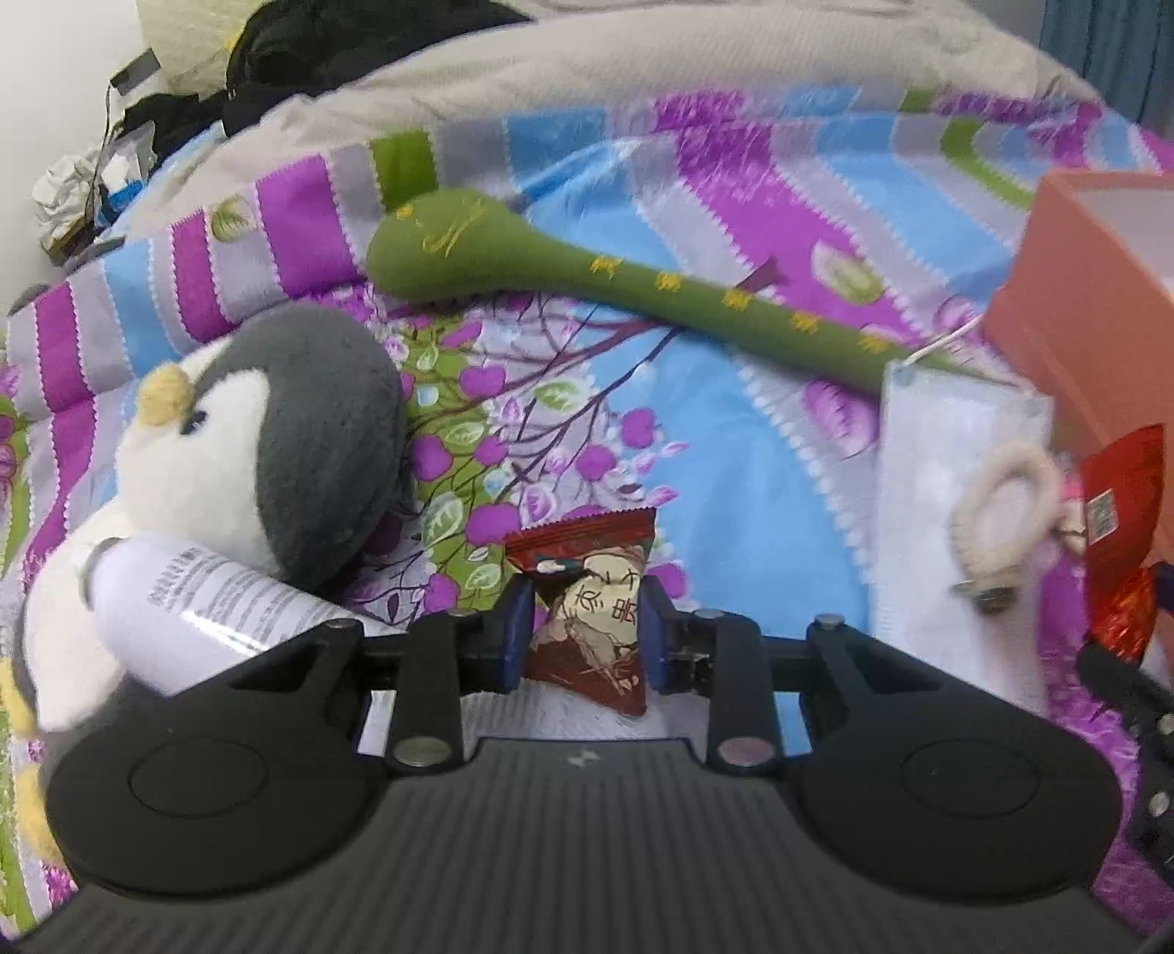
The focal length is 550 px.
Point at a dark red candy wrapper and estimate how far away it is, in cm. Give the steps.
Location: (585, 564)
Edge pixels: (572, 690), (580, 518)
Size in the image = sqrt((580 - 572)**2 + (690 - 518)**2) = 172 px
Physical size ~ 5.3 cm
Depth = focal length * physical size / size in the image = 550 * 5.3 / 172 = 16.9 cm
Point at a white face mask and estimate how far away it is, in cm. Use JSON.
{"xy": [943, 422], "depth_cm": 21.8}
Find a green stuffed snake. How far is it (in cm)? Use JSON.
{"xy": [454, 243], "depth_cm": 31.0}
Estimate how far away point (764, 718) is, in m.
0.067
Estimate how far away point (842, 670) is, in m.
0.077
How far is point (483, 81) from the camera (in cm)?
36.0
